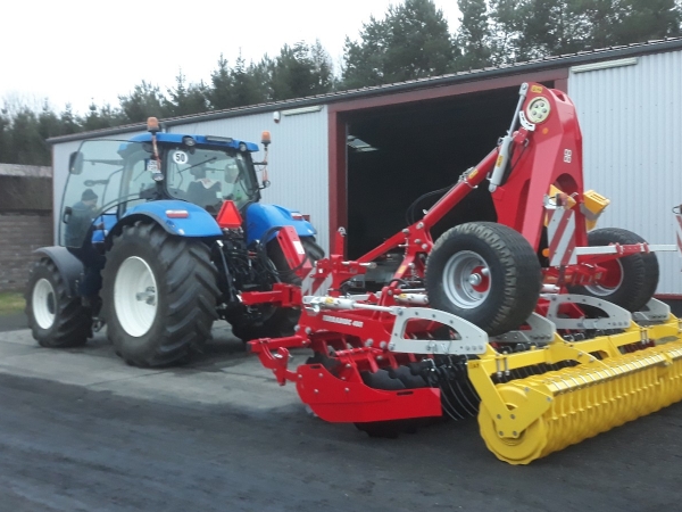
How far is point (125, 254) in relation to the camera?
7.65 metres

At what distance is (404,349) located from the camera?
15.7 ft

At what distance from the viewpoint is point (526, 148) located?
17.8 feet

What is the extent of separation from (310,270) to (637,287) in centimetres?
263

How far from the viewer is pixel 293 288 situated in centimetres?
687

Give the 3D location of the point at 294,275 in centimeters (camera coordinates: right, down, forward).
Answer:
(-44, 19, 750)

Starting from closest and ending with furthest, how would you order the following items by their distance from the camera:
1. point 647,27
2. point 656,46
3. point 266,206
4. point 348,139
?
point 266,206 → point 656,46 → point 348,139 → point 647,27

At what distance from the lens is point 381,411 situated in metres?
4.71

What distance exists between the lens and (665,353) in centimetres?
523

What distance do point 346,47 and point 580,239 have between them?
29225 millimetres

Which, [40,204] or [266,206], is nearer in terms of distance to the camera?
[266,206]

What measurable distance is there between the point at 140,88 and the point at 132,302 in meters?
31.2

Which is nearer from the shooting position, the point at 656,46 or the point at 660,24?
the point at 656,46

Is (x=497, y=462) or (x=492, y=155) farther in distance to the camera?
(x=492, y=155)

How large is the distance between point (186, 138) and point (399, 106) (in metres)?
5.96

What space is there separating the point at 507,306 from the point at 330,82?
29684 millimetres

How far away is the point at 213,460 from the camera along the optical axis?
4631 mm

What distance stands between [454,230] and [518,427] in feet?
4.51

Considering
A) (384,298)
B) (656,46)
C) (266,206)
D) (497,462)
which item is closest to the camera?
(497,462)

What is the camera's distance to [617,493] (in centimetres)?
384

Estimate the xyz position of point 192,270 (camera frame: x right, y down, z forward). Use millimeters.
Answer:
(-1338, 128, 7132)

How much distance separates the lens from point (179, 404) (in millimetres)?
6102

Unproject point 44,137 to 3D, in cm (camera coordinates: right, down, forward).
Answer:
(-1372, -551, 3698)
